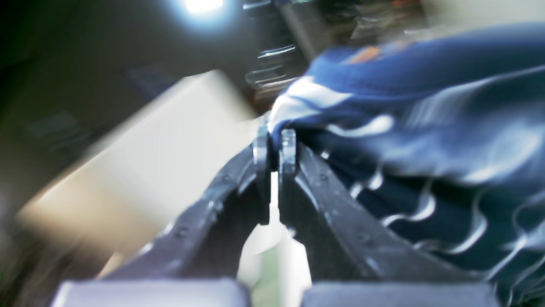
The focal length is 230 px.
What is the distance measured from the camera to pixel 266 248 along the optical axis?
68.8 cm

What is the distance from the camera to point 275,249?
661mm

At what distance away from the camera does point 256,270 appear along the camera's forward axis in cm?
64.2
